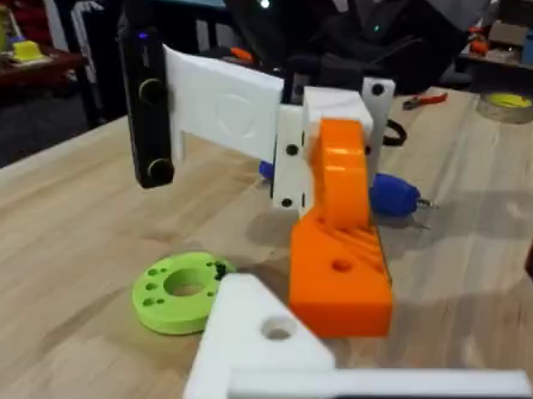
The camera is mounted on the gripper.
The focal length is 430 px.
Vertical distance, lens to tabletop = 11.1 inches.
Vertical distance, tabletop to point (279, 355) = 7.1 inches.
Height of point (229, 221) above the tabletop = 0.0 inches.
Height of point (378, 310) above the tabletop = 6.5 inches.
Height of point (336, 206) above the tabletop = 7.1 inches.
